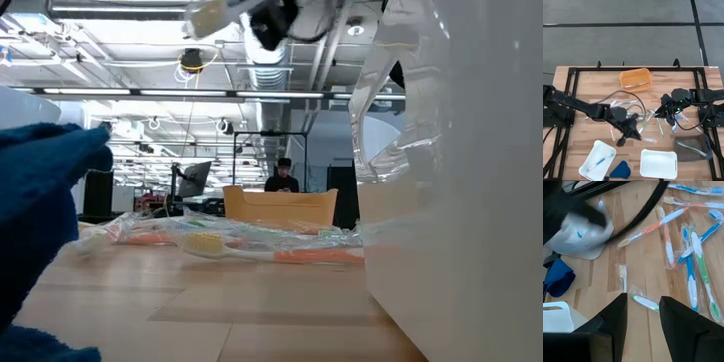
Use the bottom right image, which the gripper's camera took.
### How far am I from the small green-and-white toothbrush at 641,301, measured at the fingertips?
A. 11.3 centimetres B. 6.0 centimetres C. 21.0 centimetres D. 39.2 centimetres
C. 21.0 centimetres

